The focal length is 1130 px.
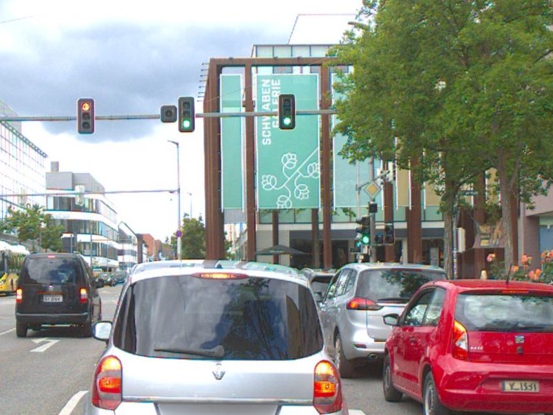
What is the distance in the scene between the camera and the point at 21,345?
73.1 ft

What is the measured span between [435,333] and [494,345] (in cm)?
69

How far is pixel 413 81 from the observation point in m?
23.7

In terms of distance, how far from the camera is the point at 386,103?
2664 cm

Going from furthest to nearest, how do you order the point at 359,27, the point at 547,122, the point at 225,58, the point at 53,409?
the point at 225,58 > the point at 359,27 > the point at 547,122 > the point at 53,409

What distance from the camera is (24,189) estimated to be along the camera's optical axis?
64.6m

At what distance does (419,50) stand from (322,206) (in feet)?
168

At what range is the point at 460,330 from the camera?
11.3m

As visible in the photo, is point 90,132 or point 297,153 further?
point 297,153

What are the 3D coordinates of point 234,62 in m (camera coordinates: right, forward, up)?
(-2.43, 65.22, 7.89)

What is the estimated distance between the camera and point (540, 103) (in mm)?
21161

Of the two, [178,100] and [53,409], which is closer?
[53,409]

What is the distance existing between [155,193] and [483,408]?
2157 inches

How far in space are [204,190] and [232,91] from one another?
14.5 m

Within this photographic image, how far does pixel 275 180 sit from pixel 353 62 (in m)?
37.3

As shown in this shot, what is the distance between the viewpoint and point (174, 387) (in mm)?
6607

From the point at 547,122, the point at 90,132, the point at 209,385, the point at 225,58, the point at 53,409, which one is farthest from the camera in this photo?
the point at 225,58

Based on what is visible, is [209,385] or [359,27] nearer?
[209,385]

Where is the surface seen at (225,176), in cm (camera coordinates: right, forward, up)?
(-294, 6501, 168)

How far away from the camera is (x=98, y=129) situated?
113 ft

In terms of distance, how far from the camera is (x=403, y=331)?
43.6ft

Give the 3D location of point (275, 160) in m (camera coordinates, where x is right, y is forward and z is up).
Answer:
(-0.07, 65.33, 2.52)

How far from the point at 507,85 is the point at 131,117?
1577 cm
